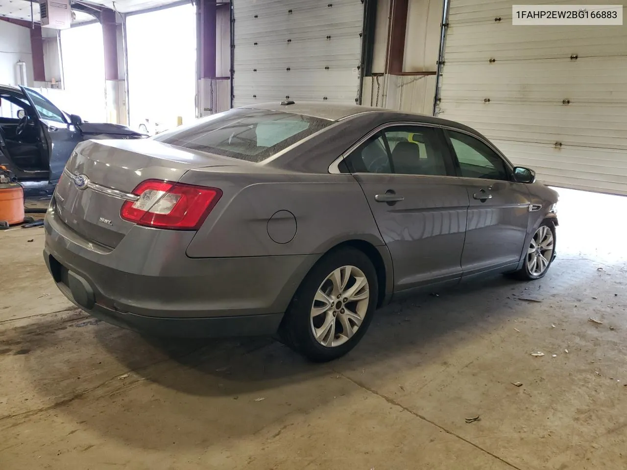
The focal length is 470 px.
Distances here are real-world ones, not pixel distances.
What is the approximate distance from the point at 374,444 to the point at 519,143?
603 cm

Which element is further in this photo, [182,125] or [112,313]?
[182,125]

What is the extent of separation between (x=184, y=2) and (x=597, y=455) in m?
14.4

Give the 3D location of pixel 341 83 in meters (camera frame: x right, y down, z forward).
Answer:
(0.52, -2.84, 8.82)

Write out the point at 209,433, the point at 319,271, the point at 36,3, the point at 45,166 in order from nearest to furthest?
1. the point at 209,433
2. the point at 319,271
3. the point at 45,166
4. the point at 36,3

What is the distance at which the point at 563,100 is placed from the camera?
21.1 feet

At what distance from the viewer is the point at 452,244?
10.8 feet

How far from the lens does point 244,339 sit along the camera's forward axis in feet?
9.78

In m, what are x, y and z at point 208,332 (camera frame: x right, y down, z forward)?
(-0.49, 0.46, 2.21)

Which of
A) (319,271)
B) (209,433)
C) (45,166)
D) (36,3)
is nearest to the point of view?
(209,433)

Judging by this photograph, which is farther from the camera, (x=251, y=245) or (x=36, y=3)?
(x=36, y=3)

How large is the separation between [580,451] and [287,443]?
4.40ft

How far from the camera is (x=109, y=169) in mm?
2283

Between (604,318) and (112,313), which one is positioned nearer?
(112,313)

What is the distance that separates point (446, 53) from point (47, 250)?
6.79 meters

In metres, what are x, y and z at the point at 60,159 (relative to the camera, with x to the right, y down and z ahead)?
(-3.69, -1.10, 6.86)

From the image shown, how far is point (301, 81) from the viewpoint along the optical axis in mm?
9516

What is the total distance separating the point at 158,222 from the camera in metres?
2.05

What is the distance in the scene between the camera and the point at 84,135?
283 inches

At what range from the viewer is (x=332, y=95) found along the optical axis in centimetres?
903

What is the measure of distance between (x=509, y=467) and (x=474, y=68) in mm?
6504

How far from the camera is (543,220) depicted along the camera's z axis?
14.3 feet

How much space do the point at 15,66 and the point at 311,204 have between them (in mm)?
22023
